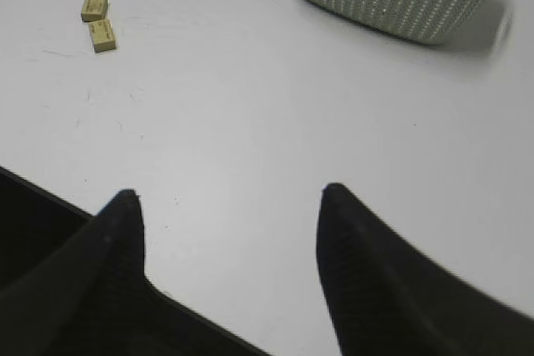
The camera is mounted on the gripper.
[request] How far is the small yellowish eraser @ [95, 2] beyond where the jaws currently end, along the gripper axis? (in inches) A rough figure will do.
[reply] About 16 in.
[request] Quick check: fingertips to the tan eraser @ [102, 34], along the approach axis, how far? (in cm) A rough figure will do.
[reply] 36 cm.
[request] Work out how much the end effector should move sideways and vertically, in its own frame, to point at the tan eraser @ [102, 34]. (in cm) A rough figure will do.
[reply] It's 12 cm to the left and 4 cm down.
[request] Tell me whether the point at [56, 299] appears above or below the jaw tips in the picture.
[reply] In the picture, the point at [56, 299] is below the jaw tips.
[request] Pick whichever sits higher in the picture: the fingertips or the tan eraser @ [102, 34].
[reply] The tan eraser @ [102, 34] is higher in the picture.
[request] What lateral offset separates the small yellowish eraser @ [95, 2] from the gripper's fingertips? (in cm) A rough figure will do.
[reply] From here, 13 cm to the left.
